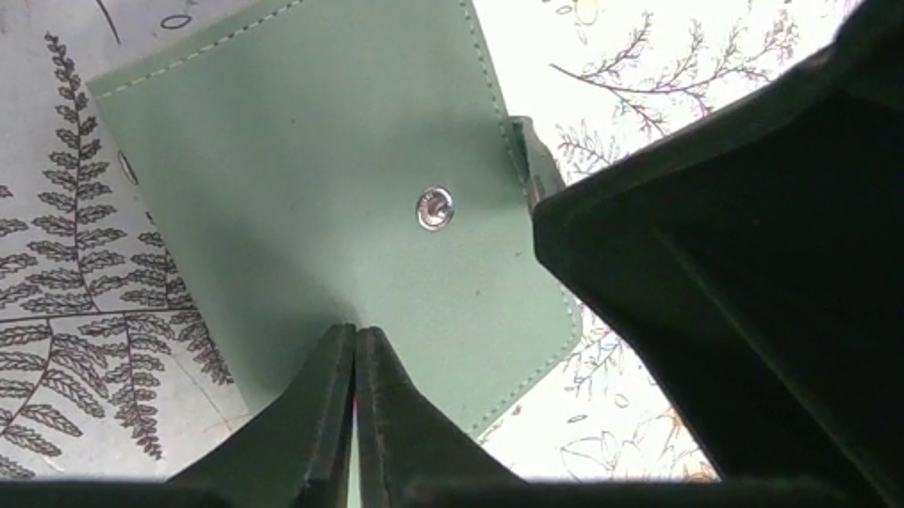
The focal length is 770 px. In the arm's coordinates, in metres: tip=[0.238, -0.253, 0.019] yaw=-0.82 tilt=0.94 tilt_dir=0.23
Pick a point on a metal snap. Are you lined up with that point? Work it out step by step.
Metal snap: pixel (434, 207)
Going straight down, the gripper lands at: (356, 339)
Offset right in the image ≈ 0.016 m
Offset up in the image ≈ 0.026 m
Image right, in the arm's axes = (cos(yaw), sin(yaw)) = (cos(-0.82), sin(-0.82)) = (0.682, -0.731)
Image up, in the arm's axes = (-sin(yaw), cos(yaw)) = (0.731, 0.682)
Move = offset right * image right + offset up * image up = 0.016 * (0.682, -0.731) + 0.026 * (0.731, 0.682) = (0.030, 0.006) m
Target = tip + move = (0.238, -0.253) + (0.030, 0.006) = (0.268, -0.247) m
Length of the move = sqrt(0.030^2 + 0.006^2) = 0.031 m
Lined up (within 0.02 m)? 0.031 >= 0.02, so no
